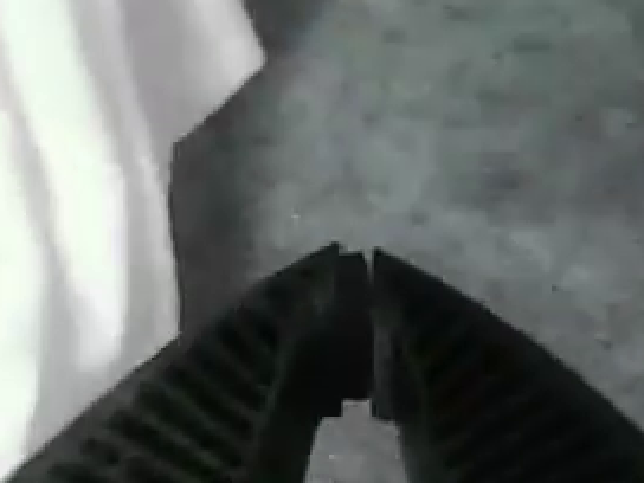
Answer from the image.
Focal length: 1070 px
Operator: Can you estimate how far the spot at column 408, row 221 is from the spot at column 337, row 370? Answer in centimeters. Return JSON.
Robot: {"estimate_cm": 2.7}
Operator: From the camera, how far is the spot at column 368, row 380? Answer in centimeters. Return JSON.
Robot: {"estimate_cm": 12.8}
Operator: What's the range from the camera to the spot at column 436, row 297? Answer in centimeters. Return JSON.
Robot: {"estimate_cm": 12.0}
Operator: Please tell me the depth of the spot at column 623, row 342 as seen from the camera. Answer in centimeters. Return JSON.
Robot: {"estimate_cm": 14.6}
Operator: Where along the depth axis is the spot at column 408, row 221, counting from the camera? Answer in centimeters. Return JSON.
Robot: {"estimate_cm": 14.1}
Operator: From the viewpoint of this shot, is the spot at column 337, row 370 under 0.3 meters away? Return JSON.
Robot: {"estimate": true}
